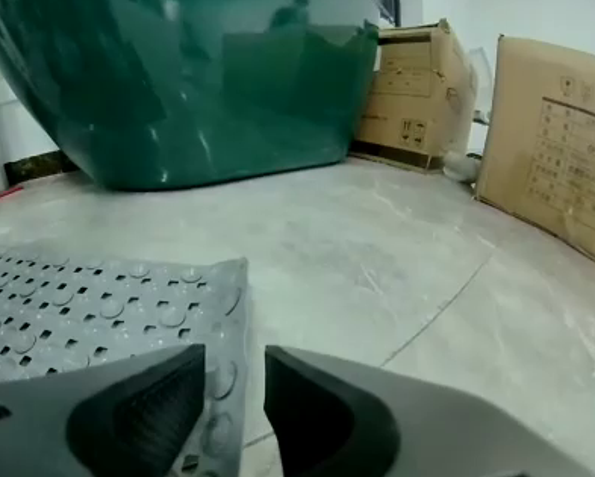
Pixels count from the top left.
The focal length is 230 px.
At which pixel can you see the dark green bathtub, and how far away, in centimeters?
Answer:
(167, 21), 24 cm
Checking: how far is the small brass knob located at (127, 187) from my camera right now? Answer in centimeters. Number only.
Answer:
No small brass knob in view
